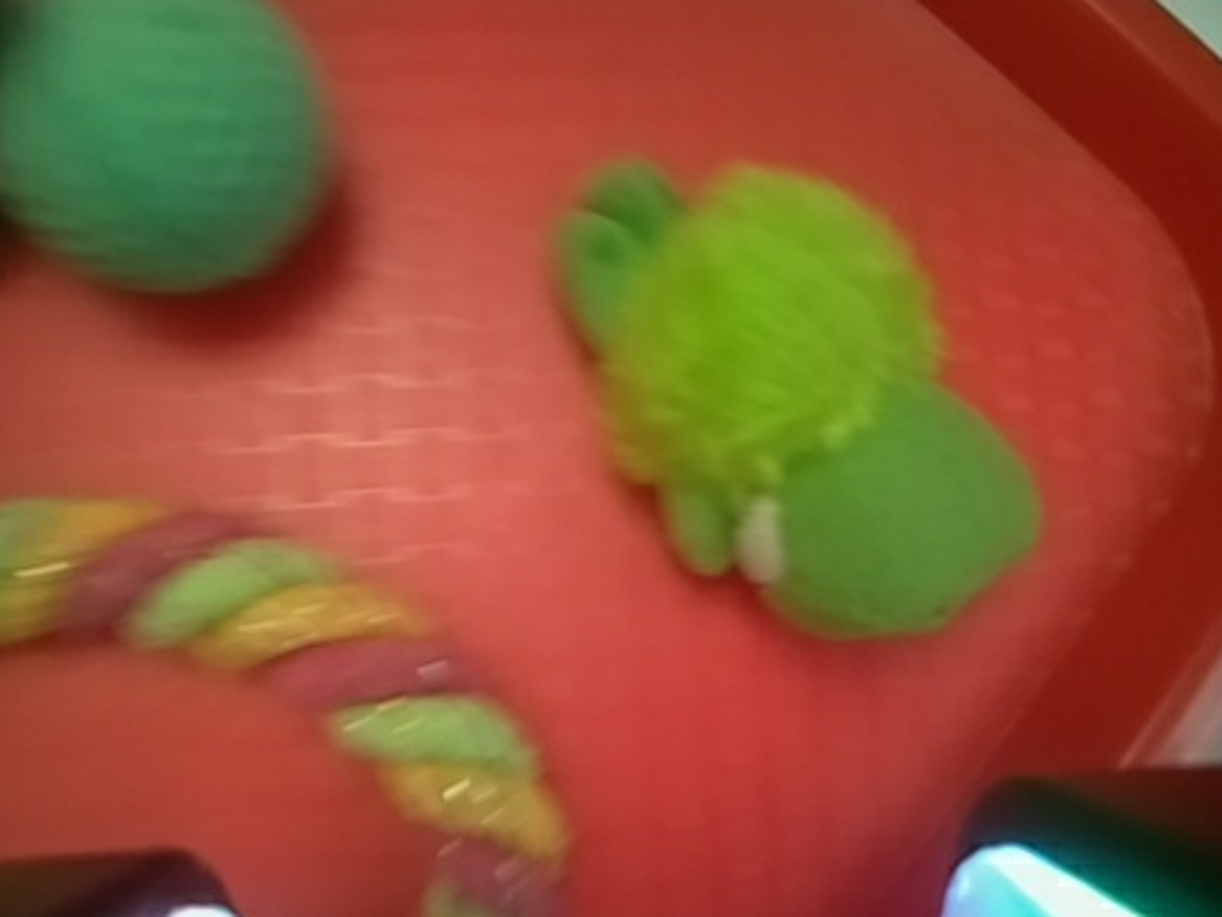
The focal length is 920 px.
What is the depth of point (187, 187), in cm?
10.5
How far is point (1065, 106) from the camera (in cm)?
15.0
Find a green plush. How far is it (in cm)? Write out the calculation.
Pixel: (143, 112)
Endpoints: (4, 20), (306, 222)
Apparent size = √((306 - 4)² + (222 - 20)²) = 363 px
Physical size ≈ 4.0 cm
Distance = focal length × physical size / apparent size = 920 × 4.0 / 363 = 10.1 cm
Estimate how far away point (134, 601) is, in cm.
11.8
